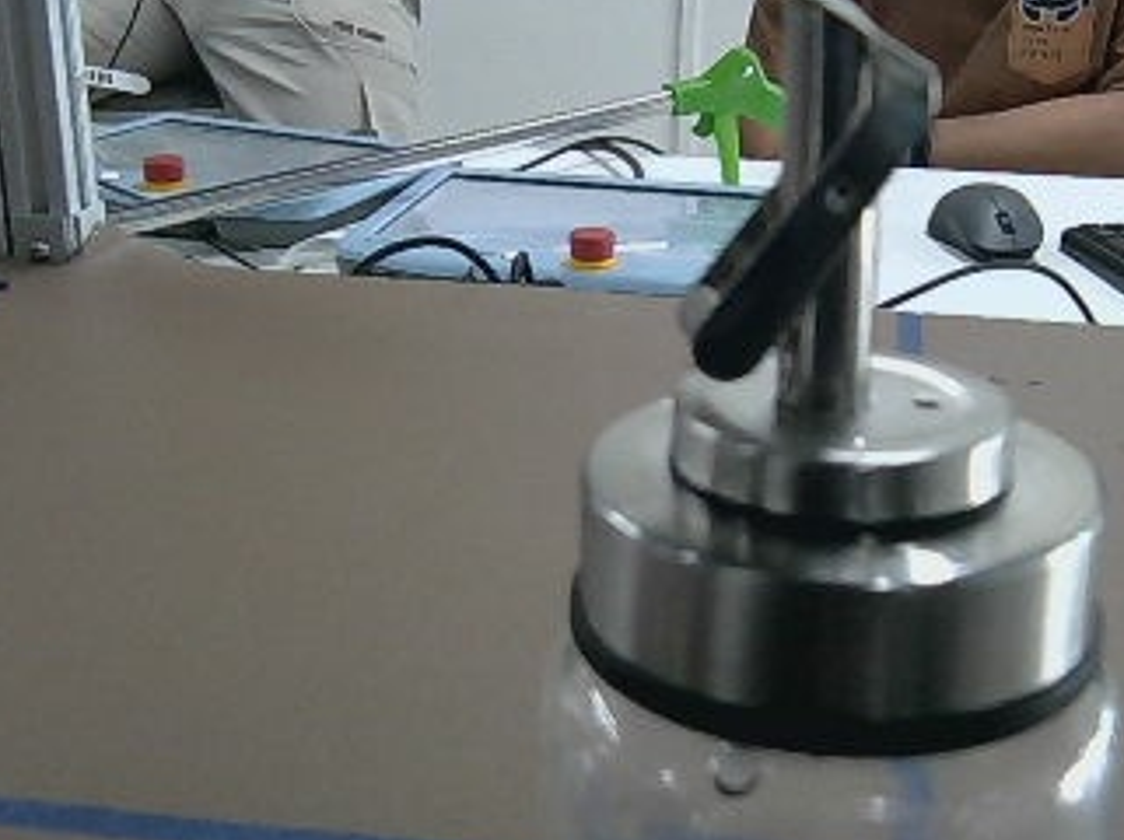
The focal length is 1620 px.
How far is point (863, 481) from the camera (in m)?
0.142
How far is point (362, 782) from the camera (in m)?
0.386
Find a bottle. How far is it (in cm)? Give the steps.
Location: (835, 715)
Edge pixels: (572, 623), (1097, 623)
Size in the image = 1097 - 572 = 525 px
Physical size ≈ 4.9 cm
Distance from the camera = focal length · physical size / size in the image = 1620 · 4.9 / 525 = 15.1 cm
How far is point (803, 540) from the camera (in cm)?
14.3
